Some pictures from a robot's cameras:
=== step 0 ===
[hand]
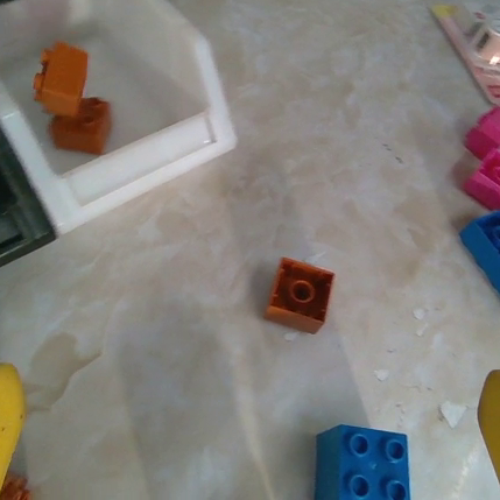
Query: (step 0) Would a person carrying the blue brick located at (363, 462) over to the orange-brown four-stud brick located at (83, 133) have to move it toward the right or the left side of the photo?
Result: left
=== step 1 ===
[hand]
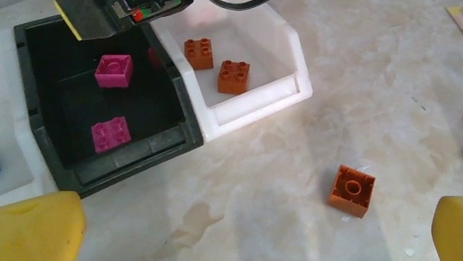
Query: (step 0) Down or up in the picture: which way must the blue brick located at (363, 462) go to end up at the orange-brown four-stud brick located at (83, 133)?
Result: up
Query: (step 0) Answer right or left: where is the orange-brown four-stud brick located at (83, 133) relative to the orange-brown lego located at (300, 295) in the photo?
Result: left
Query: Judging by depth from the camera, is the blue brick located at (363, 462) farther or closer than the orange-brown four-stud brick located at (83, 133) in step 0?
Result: closer
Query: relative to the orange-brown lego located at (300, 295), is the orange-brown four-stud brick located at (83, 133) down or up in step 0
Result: up
